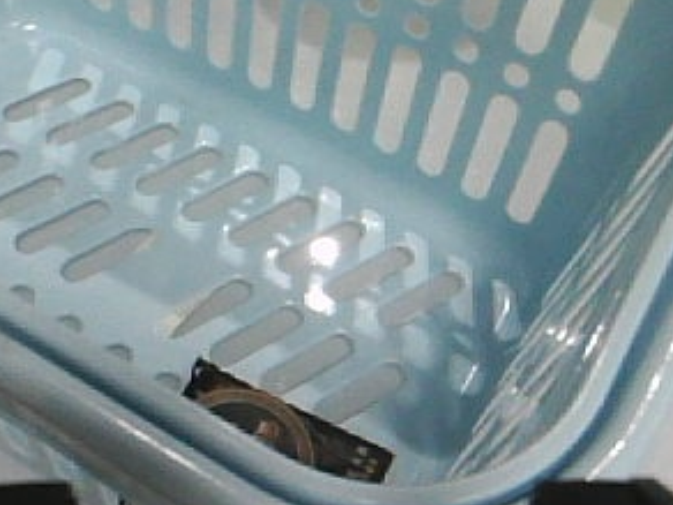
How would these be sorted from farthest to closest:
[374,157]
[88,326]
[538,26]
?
[374,157] > [88,326] > [538,26]

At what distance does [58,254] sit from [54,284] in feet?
0.043

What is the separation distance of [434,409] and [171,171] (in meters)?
0.140

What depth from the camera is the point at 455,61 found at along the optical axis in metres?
0.386

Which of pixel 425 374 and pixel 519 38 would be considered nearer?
pixel 519 38

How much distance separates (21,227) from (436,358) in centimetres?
16.4

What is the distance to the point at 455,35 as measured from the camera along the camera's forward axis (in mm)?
379

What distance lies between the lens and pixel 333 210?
0.446 m

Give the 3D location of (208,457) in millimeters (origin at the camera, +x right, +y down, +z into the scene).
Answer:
(-22, 36, 198)

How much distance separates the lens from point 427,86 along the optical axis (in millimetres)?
402

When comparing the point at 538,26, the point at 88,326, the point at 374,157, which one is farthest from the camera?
the point at 374,157

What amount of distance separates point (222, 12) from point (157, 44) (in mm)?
43

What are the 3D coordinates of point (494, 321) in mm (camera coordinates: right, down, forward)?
(59, 26, 429)

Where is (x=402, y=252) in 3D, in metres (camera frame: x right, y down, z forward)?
(0.025, 0.000, 0.440)

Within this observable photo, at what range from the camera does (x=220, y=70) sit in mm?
452

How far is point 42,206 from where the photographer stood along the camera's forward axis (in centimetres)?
43.2

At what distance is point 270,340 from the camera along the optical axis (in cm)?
41.3

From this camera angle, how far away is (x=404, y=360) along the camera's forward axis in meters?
0.415

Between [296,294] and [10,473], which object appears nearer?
[10,473]

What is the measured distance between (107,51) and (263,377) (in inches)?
6.36

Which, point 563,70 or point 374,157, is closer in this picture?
point 563,70

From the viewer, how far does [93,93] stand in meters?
0.465

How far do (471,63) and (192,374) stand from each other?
13.9 cm
